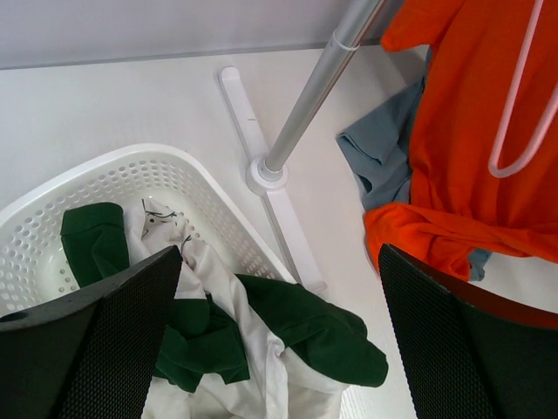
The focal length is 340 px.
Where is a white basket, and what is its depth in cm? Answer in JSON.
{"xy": [159, 172], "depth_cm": 41.2}
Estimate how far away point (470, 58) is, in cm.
44.1
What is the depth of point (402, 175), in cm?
54.3
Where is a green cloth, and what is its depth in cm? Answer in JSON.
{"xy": [326, 335], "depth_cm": 32.4}
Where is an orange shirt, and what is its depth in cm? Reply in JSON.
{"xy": [464, 209], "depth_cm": 49.1}
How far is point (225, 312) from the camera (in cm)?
36.5
